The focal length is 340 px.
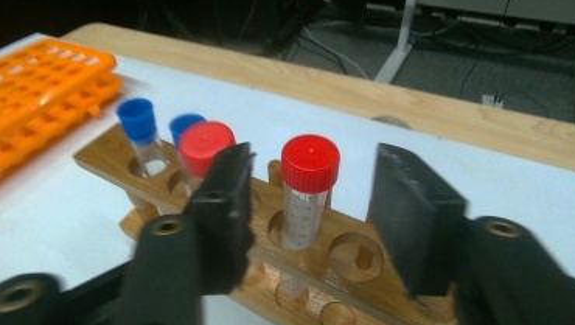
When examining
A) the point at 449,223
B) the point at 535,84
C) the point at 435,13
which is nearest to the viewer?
the point at 449,223

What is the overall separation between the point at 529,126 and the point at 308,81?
241 mm

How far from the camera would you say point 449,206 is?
0.070 meters

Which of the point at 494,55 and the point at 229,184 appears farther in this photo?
the point at 494,55

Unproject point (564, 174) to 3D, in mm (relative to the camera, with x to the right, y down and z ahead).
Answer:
(223, 10, 276)

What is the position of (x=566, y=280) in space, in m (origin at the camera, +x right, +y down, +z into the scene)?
(0.045, 0.019, 0.055)

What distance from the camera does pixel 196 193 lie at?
7.4 centimetres

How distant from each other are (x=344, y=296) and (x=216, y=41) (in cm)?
157.6

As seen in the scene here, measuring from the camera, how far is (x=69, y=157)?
1.027ft

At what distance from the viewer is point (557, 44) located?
1.637m

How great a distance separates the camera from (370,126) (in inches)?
12.84

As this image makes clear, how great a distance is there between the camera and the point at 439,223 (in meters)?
0.071

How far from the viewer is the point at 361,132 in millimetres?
321

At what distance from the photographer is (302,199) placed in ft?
0.403

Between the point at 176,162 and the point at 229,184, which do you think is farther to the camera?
the point at 176,162

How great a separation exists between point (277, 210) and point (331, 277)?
0.039 m

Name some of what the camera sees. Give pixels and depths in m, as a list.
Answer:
- red-capped tube (308,190): 0.116 m

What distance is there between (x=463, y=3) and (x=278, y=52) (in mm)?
846
